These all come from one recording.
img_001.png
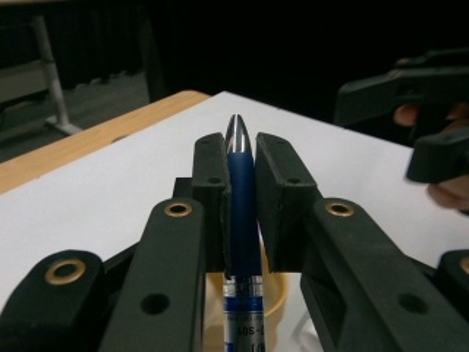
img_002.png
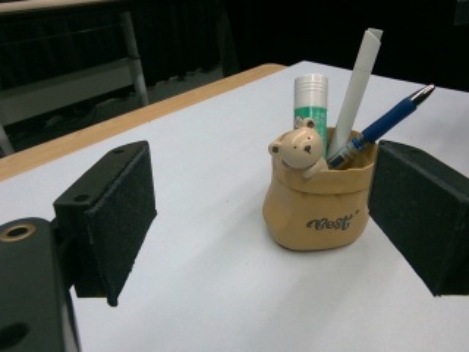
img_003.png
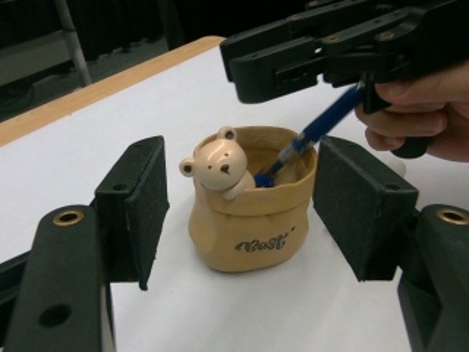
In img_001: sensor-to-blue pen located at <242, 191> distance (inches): 3.6
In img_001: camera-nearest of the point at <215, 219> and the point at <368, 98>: point at <215, 219>
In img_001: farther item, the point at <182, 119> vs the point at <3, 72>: point at <3, 72>
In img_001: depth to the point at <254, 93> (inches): 46.9
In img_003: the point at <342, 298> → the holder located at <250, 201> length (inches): 3.7
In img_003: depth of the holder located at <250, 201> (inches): 7.1
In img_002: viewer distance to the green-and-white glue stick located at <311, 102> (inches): 9.4
